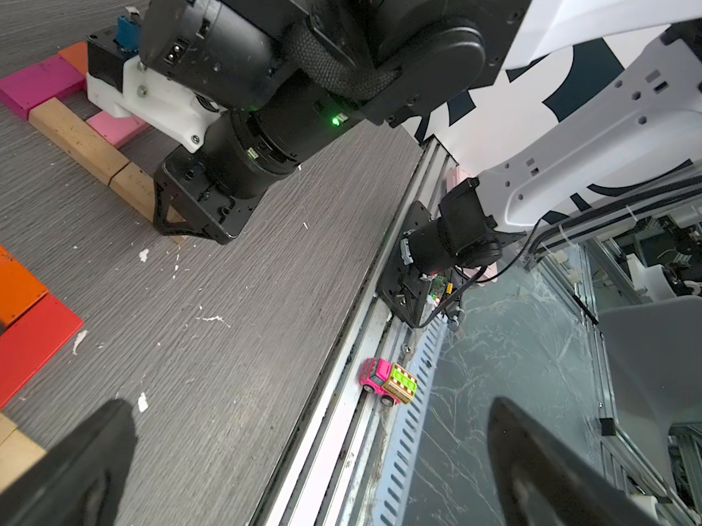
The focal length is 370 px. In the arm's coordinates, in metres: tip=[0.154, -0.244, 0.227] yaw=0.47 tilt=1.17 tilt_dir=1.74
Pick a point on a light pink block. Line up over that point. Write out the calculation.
Light pink block: at (118, 129)
Where the gripper would land: (117, 459)
Error right in the image ≈ -0.067 m
Error up in the image ≈ 0.231 m
Image right, in the arm's axes = (cos(yaw), sin(yaw)) = (cos(0.47), sin(0.47)) = (0.892, 0.453)
Image up, in the arm's axes = (-sin(yaw), cos(yaw)) = (-0.453, 0.892)
Move = error right · image right + error up · image up = -0.067 · (0.892, 0.453) + 0.231 · (-0.453, 0.892) = (-0.164, 0.176) m
Target = tip + move = (0.154, -0.244) + (-0.164, 0.176) = (-0.010, -0.068) m
Distance to move = √((-0.164)² + 0.176²) = 0.241 m
Already lined up (within 0.02 m)? 0.241 ≥ 0.02, so no
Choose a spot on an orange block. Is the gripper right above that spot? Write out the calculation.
Orange block: at (1, 285)
Where the gripper would land: (117, 459)
Error right in the image ≈ -0.097 m
Error up in the image ≈ 0.085 m
Image right, in the arm's axes = (cos(yaw), sin(yaw)) = (cos(0.47), sin(0.47)) = (0.892, 0.453)
Image up, in the arm's axes = (-sin(yaw), cos(yaw)) = (-0.453, 0.892)
Move = error right · image right + error up · image up = -0.097 · (0.892, 0.453) + 0.085 · (-0.453, 0.892) = (-0.125, 0.032) m
Target = tip + move = (0.154, -0.244) + (-0.125, 0.032) = (0.029, -0.212) m
Distance to move = √((-0.125)² + 0.032²) = 0.129 m
Lined up (within 0.02 m)? 0.129 ≥ 0.02, so no
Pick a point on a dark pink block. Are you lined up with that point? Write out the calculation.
Dark pink block: at (52, 79)
Where the gripper would land: (117, 459)
Error right in the image ≈ -0.126 m
Error up in the image ≈ 0.251 m
Image right, in the arm's axes = (cos(yaw), sin(yaw)) = (cos(0.47), sin(0.47)) = (0.892, 0.453)
Image up, in the arm's axes = (-sin(yaw), cos(yaw)) = (-0.453, 0.892)
Move = error right · image right + error up · image up = -0.126 · (0.892, 0.453) + 0.251 · (-0.453, 0.892) = (-0.226, 0.167) m
Target = tip + move = (0.154, -0.244) + (-0.226, 0.167) = (-0.072, -0.077) m
Distance to move = √((-0.226)² + 0.167²) = 0.281 m
Lined up (within 0.02 m)? 0.281 ≥ 0.02, so no
